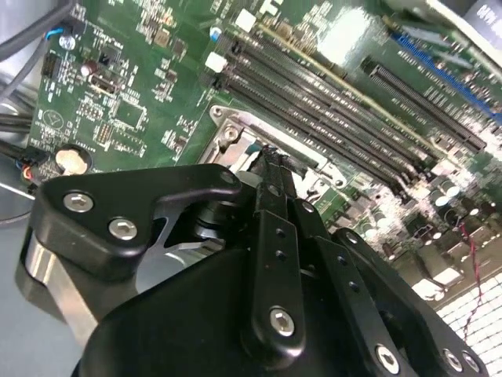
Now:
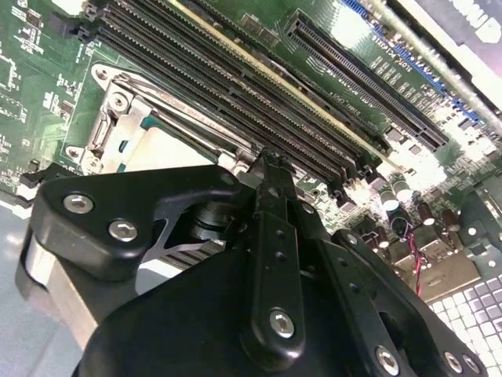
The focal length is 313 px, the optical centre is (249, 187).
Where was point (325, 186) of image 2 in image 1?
[387, 190]
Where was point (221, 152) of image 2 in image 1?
[306, 169]
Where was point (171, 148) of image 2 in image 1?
hidden
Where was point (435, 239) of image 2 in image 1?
[480, 227]
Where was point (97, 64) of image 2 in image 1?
[214, 105]
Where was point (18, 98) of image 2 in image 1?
[141, 137]
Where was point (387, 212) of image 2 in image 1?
[439, 207]
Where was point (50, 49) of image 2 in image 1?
[178, 97]
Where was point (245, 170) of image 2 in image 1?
[325, 181]
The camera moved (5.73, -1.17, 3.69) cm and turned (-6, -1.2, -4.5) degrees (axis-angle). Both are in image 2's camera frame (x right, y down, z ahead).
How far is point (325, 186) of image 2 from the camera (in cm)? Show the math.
Match in image 1: (387, 190)
Lens distortion: small
Without the rotation = (387, 190) rotated by (6, 1.2, 4.5) degrees = (396, 168)
Parallax in x = 396 − 325 = 71 px
Pixels from centre = 396 − 249 = 147 px
Depth = (focal length × move right − pixels from centre × move ahead) / parallax = (313 × 5.73 − 147 × 3.69) / 71 = (1793.49 − 542.43) / 71 = 1251.06 / 71 = 17.6 cm
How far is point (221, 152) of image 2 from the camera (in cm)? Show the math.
Match in image 1: (306, 169)
Lens distortion: small
Without the rotation = (306, 169) rotated by (6, 1.2, 4.5) degrees = (316, 141)
Parallax in x = 316 − 221 = 95 px
Pixels from centre = 316 − 249 = 67 px
Depth = (focal length × move right − pixels from centre × move ahead) / parallax = (313 × 5.73 − 67 × 3.69) / 95 = (1793.49 − 247.23) / 95 = 1546.26 / 95 = 16.3 cm
